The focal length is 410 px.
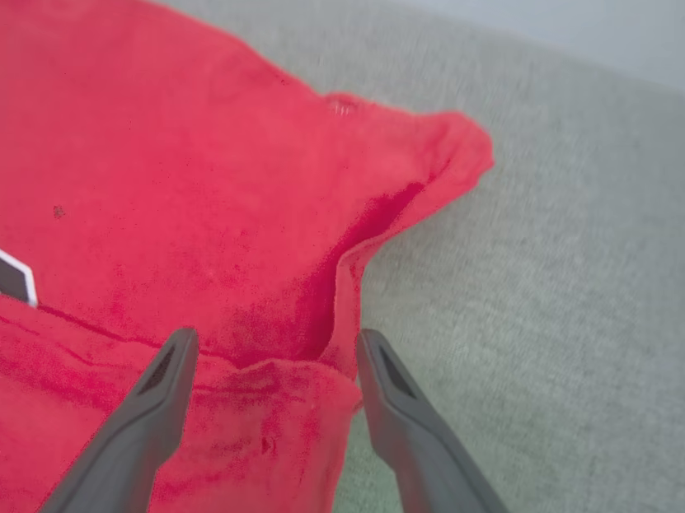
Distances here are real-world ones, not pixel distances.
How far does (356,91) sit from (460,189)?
3.34 inches

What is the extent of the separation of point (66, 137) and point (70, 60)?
4.6 cm

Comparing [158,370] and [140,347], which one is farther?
[140,347]

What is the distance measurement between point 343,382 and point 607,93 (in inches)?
8.59

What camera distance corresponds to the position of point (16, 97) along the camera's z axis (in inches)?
7.25

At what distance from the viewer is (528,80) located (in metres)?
0.240

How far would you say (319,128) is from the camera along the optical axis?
186 mm

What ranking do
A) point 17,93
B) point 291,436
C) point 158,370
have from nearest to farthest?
point 158,370, point 291,436, point 17,93

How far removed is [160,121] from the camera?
7.22 inches

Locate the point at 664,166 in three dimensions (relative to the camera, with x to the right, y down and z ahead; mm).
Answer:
(153, -42, 224)

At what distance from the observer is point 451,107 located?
22.0cm

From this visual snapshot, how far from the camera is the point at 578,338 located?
0.570 ft

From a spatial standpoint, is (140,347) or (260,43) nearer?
(140,347)

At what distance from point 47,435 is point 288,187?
0.129 meters

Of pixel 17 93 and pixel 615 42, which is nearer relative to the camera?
pixel 17 93

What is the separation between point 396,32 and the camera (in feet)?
0.804

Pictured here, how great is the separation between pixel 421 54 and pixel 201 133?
0.129 meters

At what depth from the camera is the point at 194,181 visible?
0.170 meters

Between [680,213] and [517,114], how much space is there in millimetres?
86

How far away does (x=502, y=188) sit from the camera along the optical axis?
0.656ft

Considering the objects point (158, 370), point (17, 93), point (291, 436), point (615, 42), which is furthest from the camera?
point (615, 42)

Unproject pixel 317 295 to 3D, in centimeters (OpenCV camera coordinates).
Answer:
(-0.9, 1.4, 14.9)

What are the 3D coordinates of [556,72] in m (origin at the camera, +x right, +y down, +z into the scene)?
(0.112, -0.098, 0.248)
